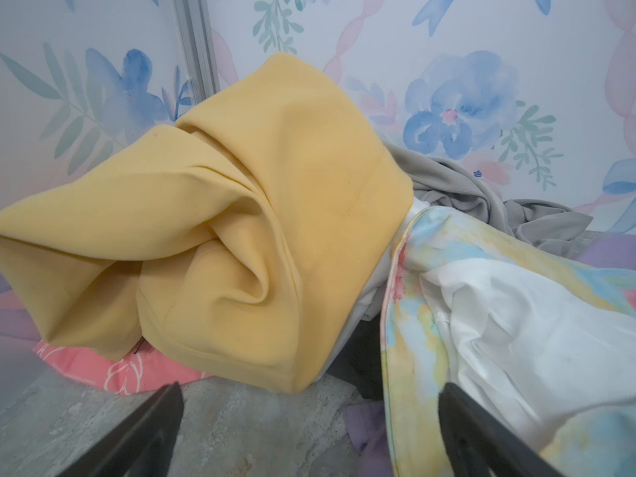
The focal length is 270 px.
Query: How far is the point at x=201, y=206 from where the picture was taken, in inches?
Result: 4.7 in
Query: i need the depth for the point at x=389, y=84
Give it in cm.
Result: 40.9 cm
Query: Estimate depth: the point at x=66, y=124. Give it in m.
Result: 0.265 m
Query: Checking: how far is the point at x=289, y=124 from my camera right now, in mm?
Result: 197 mm
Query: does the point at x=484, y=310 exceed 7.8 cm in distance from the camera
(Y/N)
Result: Y
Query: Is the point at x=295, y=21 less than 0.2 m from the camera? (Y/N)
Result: N
